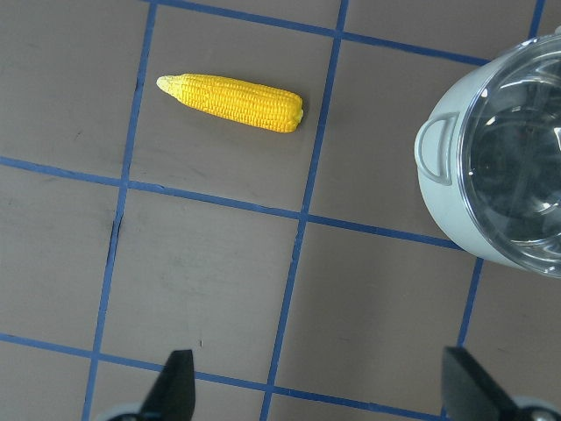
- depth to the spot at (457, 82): 0.483 metres
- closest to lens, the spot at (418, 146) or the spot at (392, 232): the spot at (418, 146)
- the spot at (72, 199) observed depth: 0.535 metres
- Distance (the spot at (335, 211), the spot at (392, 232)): 0.080 metres
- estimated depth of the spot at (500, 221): 0.487 metres
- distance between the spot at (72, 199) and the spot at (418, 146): 0.437 metres
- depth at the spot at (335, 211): 0.533 metres
